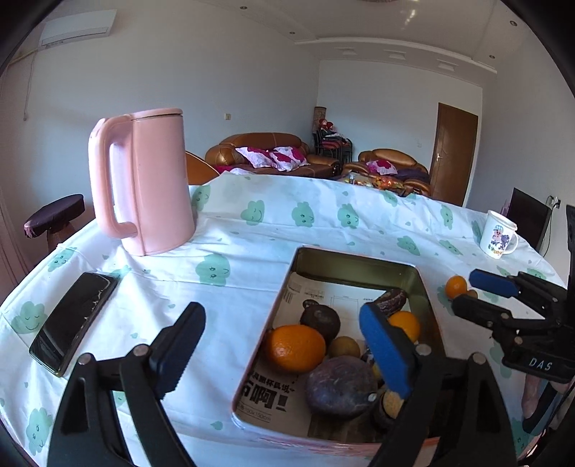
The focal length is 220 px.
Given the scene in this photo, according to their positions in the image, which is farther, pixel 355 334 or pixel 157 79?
pixel 157 79

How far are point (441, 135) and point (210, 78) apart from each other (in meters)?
4.078

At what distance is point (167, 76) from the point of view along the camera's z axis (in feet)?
5.274

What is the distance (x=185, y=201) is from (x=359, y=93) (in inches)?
188.00

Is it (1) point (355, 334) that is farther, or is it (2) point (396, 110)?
(2) point (396, 110)

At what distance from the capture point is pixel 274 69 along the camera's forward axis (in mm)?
2807

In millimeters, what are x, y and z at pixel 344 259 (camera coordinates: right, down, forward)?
(73, 16, 251)

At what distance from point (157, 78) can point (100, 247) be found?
2.392 metres

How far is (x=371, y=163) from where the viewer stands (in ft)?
10.924

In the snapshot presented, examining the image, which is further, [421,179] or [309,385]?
[421,179]

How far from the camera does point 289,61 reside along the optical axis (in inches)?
116.52

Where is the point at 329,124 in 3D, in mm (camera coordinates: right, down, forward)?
(995, -2498, 3970)

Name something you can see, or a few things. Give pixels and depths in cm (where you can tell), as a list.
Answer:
- dark brown round fruit [320, 320]: 18.4 cm
- smaller orange [406, 323]
- white cartoon mug [498, 234]
- tin [363, 260]: 24.5 cm
- small yellowish-brown fruit [344, 347]: 16.1 cm
- large dark purple fruit [340, 386]: 11.0 cm

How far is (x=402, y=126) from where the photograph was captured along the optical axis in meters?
3.355

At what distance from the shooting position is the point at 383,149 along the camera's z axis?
3543 millimetres

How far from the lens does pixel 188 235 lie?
343 millimetres

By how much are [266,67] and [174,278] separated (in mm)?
3756

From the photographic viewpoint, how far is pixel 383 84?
3172 millimetres
